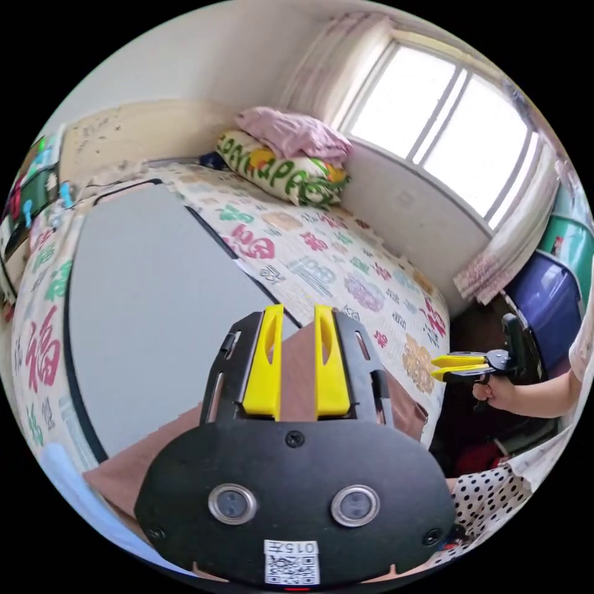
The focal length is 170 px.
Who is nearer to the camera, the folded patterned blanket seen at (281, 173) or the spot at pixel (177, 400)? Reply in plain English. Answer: The folded patterned blanket seen at (281, 173) and the spot at pixel (177, 400) differ in depth, and the closer of them is the spot at pixel (177, 400).
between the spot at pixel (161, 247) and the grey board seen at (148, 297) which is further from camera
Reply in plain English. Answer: Of the pair the spot at pixel (161, 247) and the grey board seen at (148, 297), the one farther out is the spot at pixel (161, 247).
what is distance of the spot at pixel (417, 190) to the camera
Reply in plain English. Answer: Measured from the camera, the spot at pixel (417, 190) is 1039 mm away.
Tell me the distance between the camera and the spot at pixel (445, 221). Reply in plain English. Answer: In this image, the depth of the spot at pixel (445, 221) is roughly 1005 mm.
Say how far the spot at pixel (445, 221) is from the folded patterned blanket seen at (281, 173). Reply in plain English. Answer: Taking depth into account, the spot at pixel (445, 221) and the folded patterned blanket seen at (281, 173) are 1311 mm apart.
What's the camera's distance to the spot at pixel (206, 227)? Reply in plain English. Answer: The z-distance from the camera to the spot at pixel (206, 227) is 588 mm.
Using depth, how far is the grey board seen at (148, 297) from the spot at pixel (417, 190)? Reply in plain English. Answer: The estimated distance from the spot at pixel (417, 190) to the grey board seen at (148, 297) is 1758 mm.
